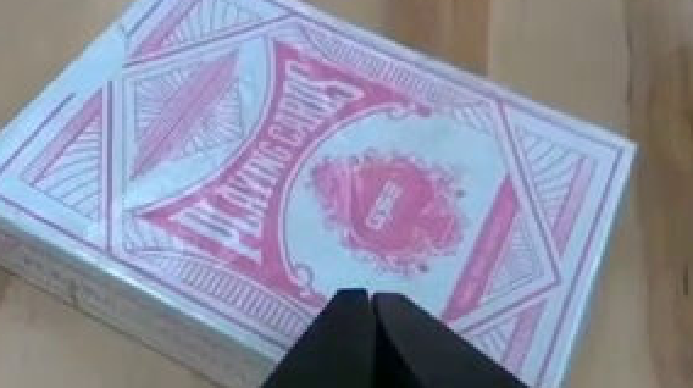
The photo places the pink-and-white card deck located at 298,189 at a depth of 12.8 cm.
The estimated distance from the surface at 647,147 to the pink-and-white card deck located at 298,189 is 7.8 cm.
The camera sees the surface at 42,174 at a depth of 12.1 cm.
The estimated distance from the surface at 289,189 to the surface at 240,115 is 1.7 cm.
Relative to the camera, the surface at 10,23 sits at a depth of 15.7 cm.
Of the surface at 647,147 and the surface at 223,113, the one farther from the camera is the surface at 647,147.
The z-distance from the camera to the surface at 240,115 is 13.4 cm.
